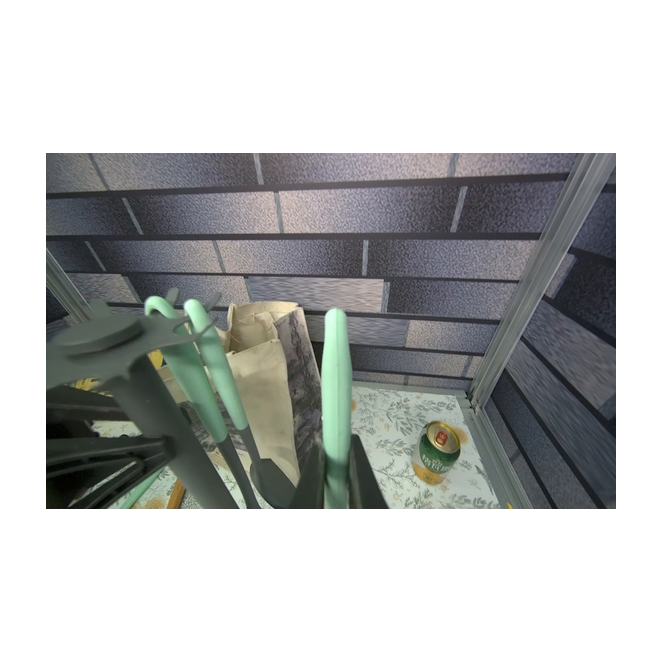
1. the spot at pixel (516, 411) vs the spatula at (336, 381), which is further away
spot at pixel (516, 411)
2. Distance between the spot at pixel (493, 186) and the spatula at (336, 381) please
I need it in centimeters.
47.8
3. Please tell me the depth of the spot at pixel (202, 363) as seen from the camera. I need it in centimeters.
13.3
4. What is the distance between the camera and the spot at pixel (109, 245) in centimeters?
51.2
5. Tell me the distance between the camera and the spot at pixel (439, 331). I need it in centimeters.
51.6
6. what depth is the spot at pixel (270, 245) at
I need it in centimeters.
46.4
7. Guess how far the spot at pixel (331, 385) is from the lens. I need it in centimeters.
7.7
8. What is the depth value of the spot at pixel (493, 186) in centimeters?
35.6
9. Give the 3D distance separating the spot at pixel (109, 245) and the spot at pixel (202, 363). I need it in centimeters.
65.8
